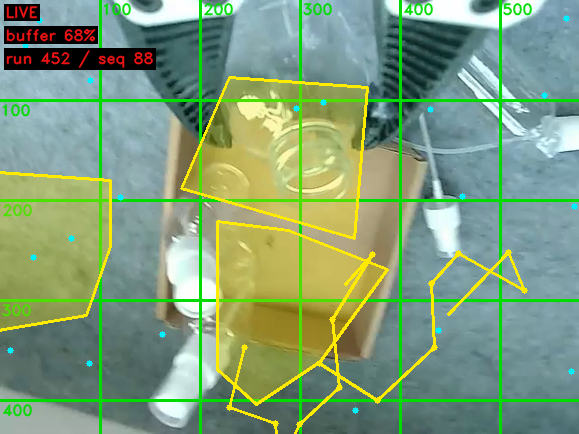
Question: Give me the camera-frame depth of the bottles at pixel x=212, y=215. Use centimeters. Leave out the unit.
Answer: 22.2

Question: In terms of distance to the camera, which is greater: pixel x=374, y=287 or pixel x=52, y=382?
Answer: pixel x=52, y=382

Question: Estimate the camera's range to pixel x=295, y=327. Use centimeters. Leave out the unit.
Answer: 31.0

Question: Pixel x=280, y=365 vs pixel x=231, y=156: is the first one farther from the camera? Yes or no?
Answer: Yes

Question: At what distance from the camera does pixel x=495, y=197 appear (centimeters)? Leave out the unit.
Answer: 29.0

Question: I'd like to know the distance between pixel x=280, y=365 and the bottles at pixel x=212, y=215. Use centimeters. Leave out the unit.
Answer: 18.5

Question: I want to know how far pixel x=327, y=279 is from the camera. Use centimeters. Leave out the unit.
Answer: 31.7

